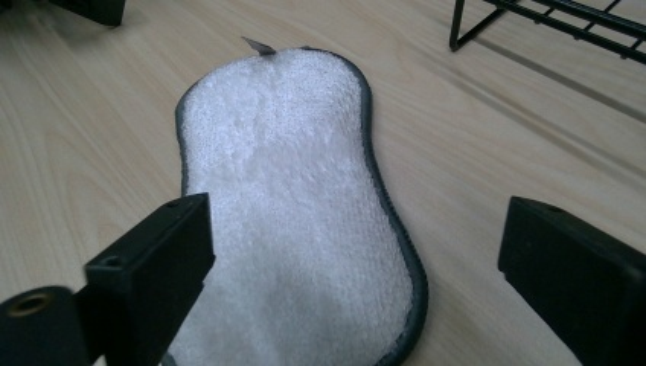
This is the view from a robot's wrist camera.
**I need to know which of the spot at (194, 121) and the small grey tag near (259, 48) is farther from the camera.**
Looks like the small grey tag near (259, 48).

